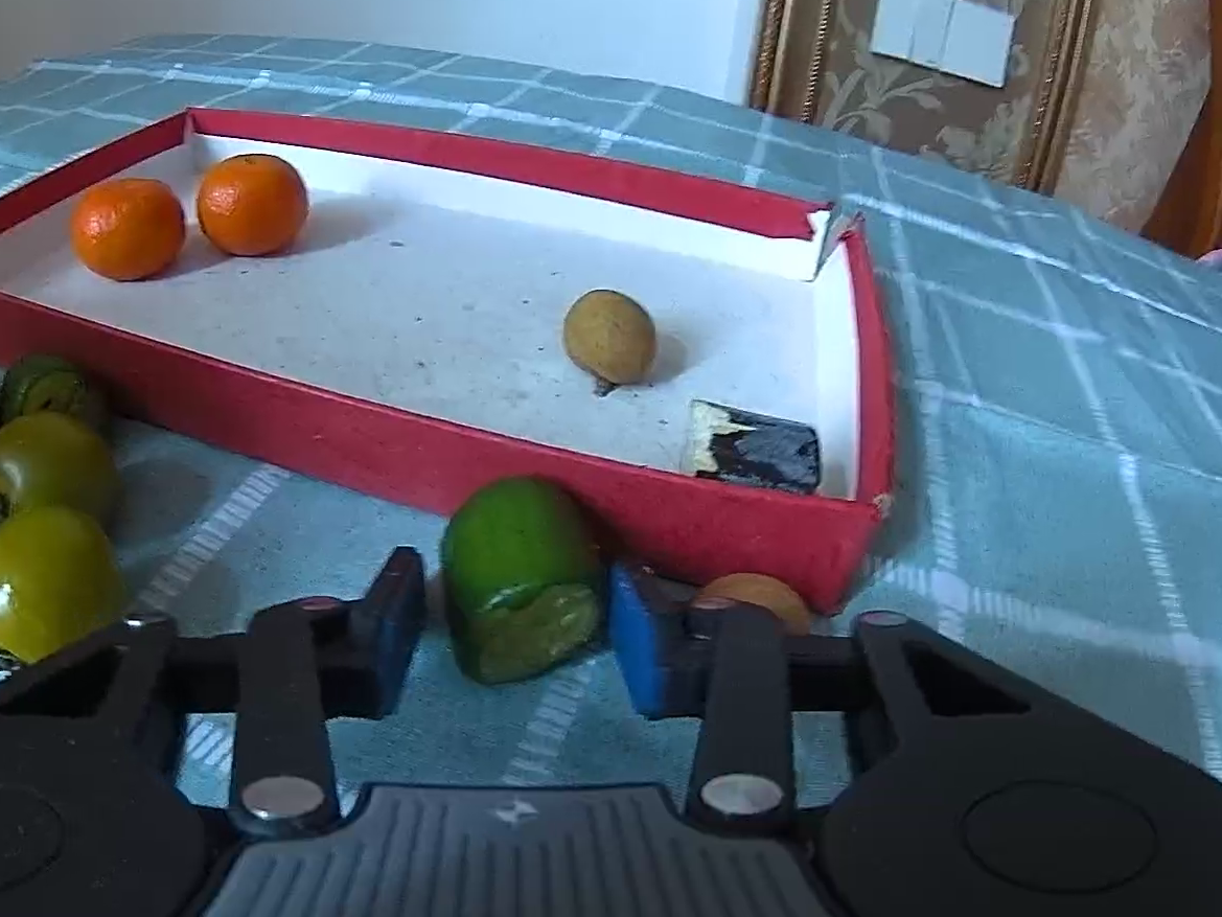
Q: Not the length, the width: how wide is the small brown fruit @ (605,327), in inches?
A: My estimate is 1.0 inches.
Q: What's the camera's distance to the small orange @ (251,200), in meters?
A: It's roughly 0.276 meters from the lens.
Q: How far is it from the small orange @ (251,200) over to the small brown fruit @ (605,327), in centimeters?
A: Just about 14.2 centimeters.
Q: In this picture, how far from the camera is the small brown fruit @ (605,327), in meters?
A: The small brown fruit @ (605,327) sits about 0.234 meters away.
